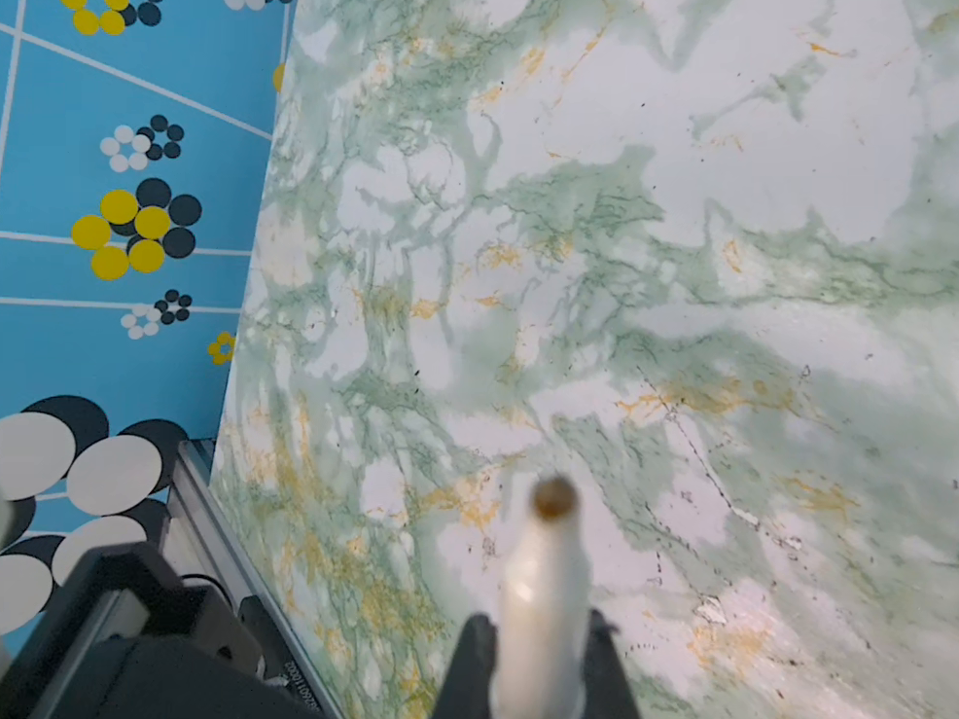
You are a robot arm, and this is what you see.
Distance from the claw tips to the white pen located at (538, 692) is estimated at 32 mm.
